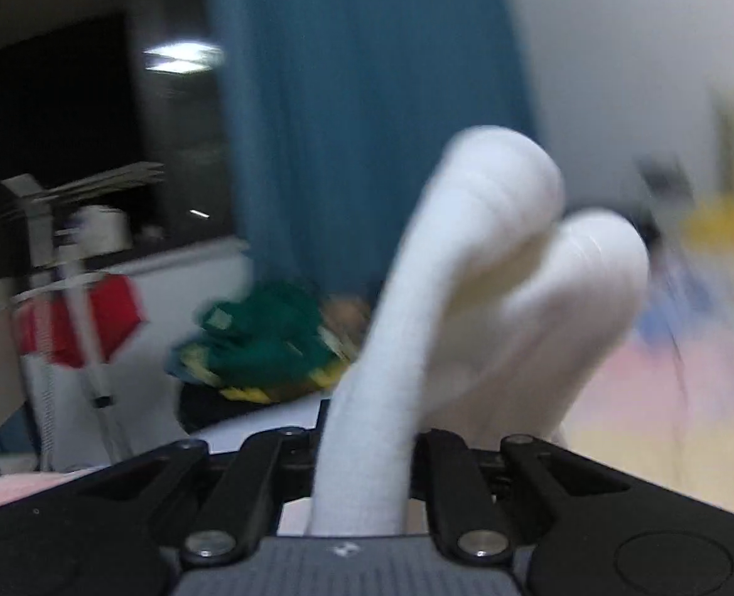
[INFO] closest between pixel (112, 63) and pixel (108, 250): pixel (112, 63)
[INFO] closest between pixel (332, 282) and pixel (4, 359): pixel (4, 359)
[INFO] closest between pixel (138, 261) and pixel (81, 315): pixel (81, 315)
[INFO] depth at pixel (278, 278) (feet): 5.7
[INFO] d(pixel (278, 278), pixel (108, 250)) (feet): 3.2
